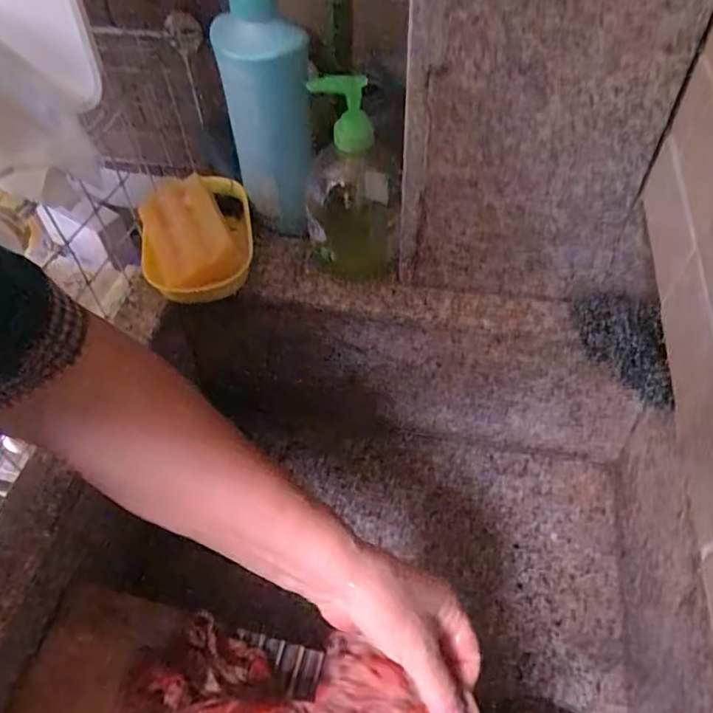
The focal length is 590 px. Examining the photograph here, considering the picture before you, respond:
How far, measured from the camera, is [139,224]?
0.543 m

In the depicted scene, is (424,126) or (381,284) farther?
(381,284)

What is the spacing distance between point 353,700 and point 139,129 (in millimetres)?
636

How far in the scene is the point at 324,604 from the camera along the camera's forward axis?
0.381 m

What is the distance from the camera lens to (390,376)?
2.007 ft

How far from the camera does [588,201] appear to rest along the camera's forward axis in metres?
0.448

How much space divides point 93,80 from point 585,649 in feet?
2.146

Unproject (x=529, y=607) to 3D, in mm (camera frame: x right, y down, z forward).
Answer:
(168, 245, 572)

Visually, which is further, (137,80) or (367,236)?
(137,80)

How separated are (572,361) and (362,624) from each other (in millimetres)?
304

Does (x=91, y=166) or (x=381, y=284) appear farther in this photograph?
(x=381, y=284)

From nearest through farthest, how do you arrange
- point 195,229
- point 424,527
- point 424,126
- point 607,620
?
1. point 424,126
2. point 195,229
3. point 607,620
4. point 424,527

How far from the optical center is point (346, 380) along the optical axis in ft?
2.087

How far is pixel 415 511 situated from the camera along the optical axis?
64.0 cm

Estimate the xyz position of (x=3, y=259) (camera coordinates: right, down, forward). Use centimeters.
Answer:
(-18.3, -5.0, 30.4)

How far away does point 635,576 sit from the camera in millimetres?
531

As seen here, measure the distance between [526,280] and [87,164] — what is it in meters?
0.367

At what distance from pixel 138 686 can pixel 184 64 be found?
55.9cm

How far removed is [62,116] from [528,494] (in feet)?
1.847

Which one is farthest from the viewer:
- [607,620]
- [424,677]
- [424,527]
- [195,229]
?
[424,527]

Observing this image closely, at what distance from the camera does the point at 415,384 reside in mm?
616

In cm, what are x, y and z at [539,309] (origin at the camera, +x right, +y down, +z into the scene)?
(16.1, -4.1, 51.6)

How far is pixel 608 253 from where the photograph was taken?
47.8 centimetres
